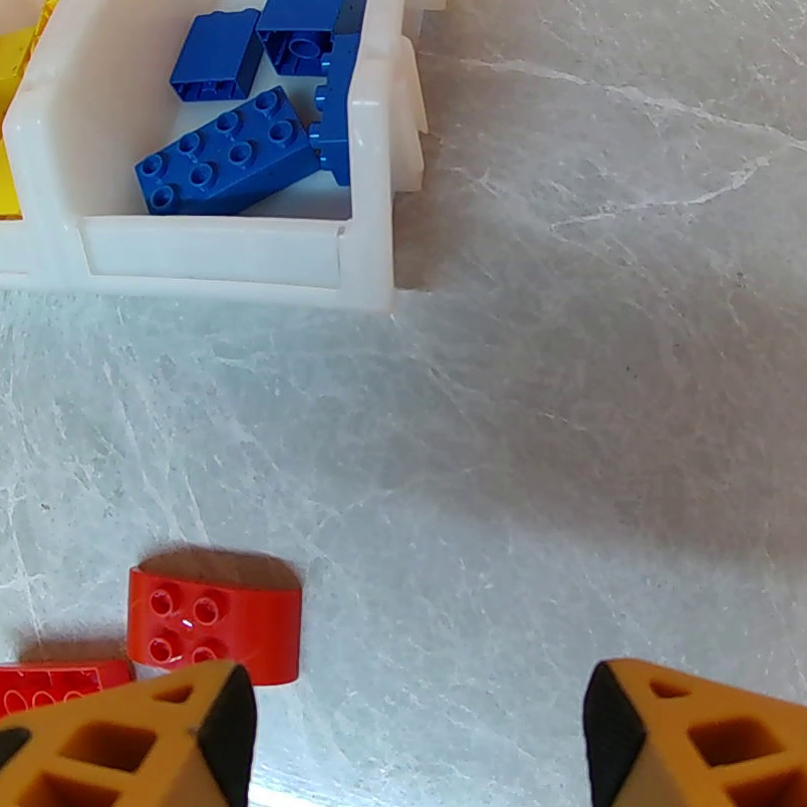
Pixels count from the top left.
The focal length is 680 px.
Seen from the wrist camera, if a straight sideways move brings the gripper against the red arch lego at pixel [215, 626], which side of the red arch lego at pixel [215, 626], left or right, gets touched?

right

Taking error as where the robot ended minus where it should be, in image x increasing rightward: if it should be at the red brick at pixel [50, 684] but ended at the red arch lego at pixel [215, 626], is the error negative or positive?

positive

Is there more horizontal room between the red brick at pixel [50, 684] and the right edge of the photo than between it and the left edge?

yes

